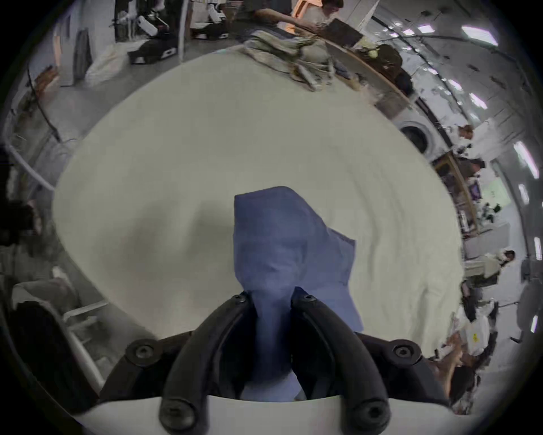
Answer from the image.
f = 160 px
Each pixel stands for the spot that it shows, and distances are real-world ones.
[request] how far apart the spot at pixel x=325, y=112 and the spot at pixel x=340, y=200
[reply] 27.9 centimetres
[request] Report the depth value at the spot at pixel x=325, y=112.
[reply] 37.8 centimetres
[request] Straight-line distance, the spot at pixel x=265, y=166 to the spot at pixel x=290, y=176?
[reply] 4.5 centimetres
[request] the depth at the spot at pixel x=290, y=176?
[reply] 26.6 centimetres
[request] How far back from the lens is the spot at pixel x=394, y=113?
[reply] 87.6 centimetres
